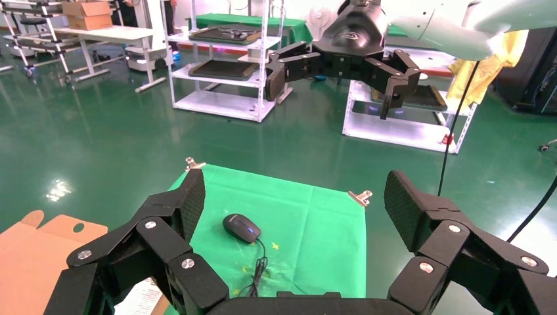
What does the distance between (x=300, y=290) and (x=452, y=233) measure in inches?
22.12

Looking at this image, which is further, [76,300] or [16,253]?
[16,253]

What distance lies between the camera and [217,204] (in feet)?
2.657

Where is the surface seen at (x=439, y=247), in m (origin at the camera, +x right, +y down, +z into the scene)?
(0.053, 0.029, 0.094)

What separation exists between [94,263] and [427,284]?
0.324 ft

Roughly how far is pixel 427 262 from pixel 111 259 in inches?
4.01

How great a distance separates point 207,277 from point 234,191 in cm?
78.8

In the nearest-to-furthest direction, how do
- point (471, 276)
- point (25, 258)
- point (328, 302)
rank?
point (328, 302)
point (471, 276)
point (25, 258)

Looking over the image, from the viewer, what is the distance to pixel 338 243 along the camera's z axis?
0.716m

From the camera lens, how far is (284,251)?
689mm

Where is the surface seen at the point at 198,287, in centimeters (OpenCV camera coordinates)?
(-2.2, 3.5, 7.8)

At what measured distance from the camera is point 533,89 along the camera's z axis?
9.405 feet

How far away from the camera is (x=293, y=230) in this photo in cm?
74.7

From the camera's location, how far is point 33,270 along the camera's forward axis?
1.984 feet

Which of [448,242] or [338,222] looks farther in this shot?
[338,222]

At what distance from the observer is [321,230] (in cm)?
75.2

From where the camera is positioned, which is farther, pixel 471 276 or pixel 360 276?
pixel 360 276

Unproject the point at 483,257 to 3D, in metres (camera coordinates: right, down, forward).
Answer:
(0.071, 0.034, 0.099)

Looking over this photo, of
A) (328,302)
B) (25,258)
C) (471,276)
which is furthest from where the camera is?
(25,258)

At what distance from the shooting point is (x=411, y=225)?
0.128 meters

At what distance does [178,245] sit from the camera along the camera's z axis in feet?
0.311

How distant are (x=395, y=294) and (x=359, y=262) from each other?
649 mm
